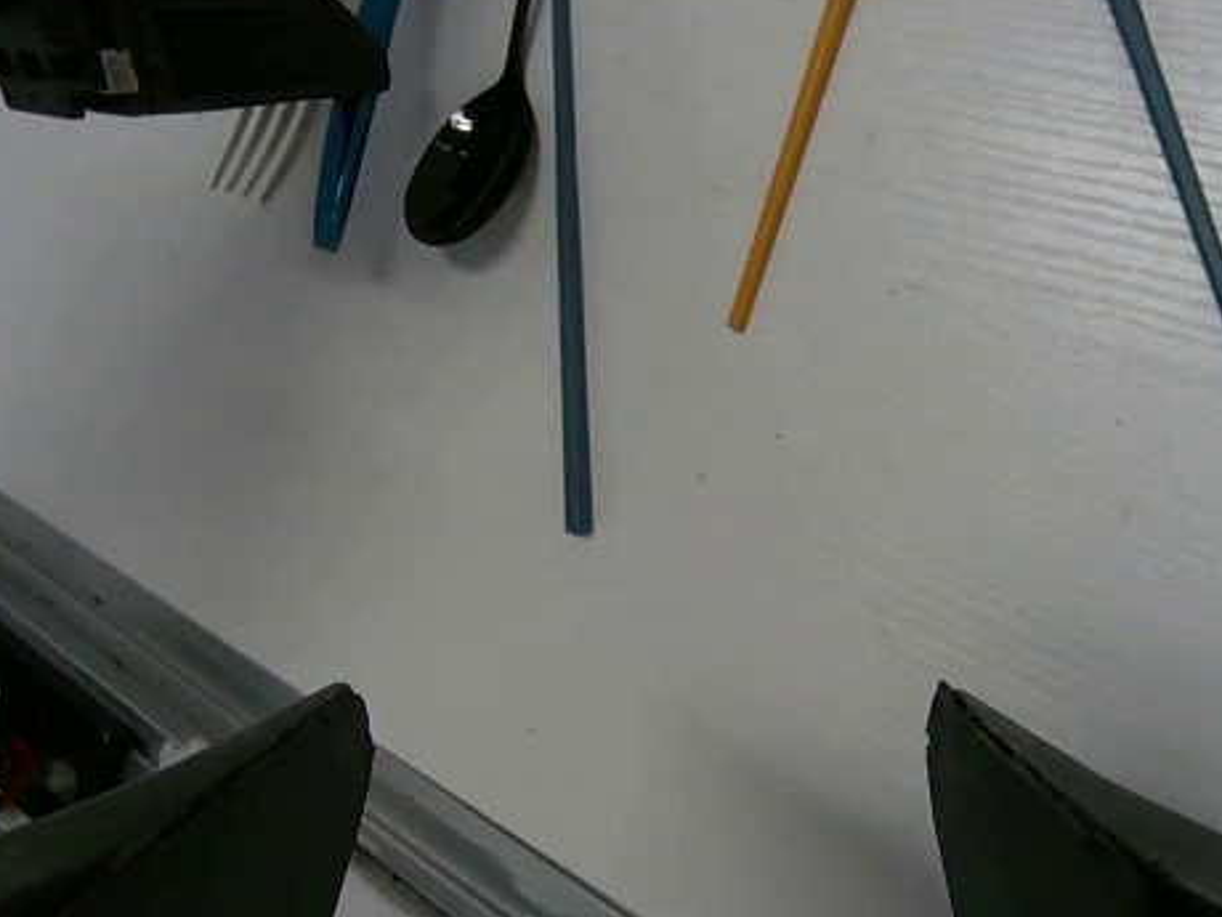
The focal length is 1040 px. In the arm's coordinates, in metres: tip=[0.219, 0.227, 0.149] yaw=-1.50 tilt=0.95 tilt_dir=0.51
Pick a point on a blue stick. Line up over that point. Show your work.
Blue stick: at (569, 235)
Spot straight below the gripper: (939, 637)
Gap right in the picture ≈ -0.111 m
Gap up in the picture ≈ 0.114 m
Picture right, in the arm's axes = (cos(yaw), sin(yaw)) = (cos(-1.50), sin(-1.50)) = (0.071, -0.997)
Picture up, in the arm's axes = (-sin(yaw), cos(yaw)) = (0.997, 0.071)
Move = gap right · picture right + gap up · picture up = -0.111 · (0.071, -0.997) + 0.114 · (0.997, 0.071) = (0.106, 0.119) m
New position = tip + move = (0.219, 0.227) + (0.106, 0.119) = (0.325, 0.346) m
Length of the move = √(0.106² + 0.119²) = 0.159 m
Already lined up (within 0.02 m)? 0.159 ≥ 0.02, so no
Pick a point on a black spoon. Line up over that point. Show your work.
Black spoon: at (468, 168)
Spot straight below the gripper: (939, 637)
Gap right in the picture ≈ -0.136 m
Gap up in the picture ≈ 0.133 m
Picture right, in the arm's axes = (cos(yaw), sin(yaw)) = (cos(-1.50), sin(-1.50)) = (0.071, -0.997)
Picture up, in the arm's axes = (-sin(yaw), cos(yaw)) = (0.997, 0.071)
Move = gap right · picture right + gap up · picture up = -0.136 · (0.071, -0.997) + 0.133 · (0.997, 0.071) = (0.123, 0.145) m
New position = tip + move = (0.219, 0.227) + (0.123, 0.145) = (0.342, 0.372) m
Length of the move = √(0.123² + 0.145²) = 0.190 m
Already lined up (within 0.02 m)? 0.190 ≥ 0.02, so no
